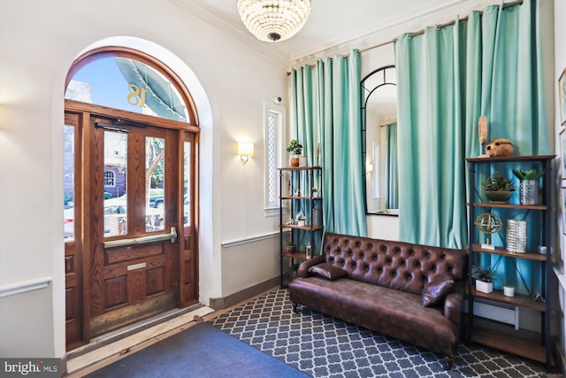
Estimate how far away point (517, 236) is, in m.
2.418
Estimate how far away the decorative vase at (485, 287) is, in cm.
255.9
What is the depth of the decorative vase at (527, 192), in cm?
236.9
